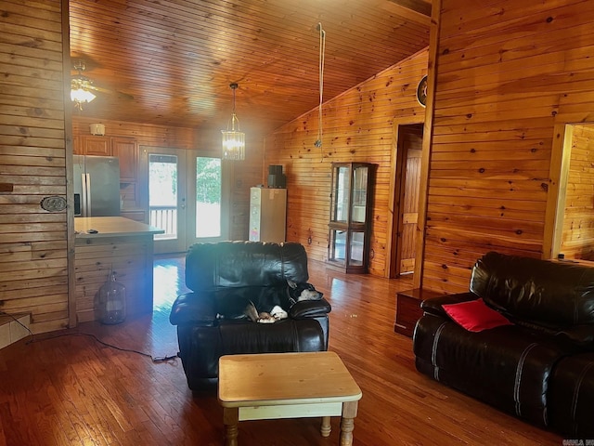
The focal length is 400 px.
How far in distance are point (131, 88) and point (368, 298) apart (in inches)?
168

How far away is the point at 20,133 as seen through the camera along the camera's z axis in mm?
3238

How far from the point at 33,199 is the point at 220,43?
2.58 meters

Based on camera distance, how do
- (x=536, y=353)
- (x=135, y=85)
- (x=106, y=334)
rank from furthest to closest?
(x=135, y=85) → (x=106, y=334) → (x=536, y=353)

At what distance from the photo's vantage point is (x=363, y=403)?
257cm

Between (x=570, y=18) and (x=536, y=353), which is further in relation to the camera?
(x=570, y=18)

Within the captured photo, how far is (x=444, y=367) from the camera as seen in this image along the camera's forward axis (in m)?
2.77

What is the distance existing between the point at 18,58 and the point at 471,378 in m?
4.06

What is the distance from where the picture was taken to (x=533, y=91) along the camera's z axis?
10.5ft

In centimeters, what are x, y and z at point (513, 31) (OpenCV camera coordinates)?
(175, -155, 327)

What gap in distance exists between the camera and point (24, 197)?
10.8 feet

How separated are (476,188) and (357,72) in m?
3.04

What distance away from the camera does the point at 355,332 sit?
12.5 feet

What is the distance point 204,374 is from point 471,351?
1.71 meters

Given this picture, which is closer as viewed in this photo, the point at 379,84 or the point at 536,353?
the point at 536,353

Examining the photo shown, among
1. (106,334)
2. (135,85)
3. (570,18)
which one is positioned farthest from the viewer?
(135,85)

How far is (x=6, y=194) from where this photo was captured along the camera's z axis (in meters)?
3.23

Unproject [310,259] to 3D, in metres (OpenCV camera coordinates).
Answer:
(0.24, 0.66, 7.30)

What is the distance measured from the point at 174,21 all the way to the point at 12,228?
2473 mm

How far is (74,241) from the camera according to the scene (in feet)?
11.9

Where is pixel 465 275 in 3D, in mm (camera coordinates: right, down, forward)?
(1533, 477, 3682)

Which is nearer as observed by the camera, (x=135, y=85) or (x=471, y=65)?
(x=471, y=65)

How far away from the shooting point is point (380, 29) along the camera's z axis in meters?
4.71
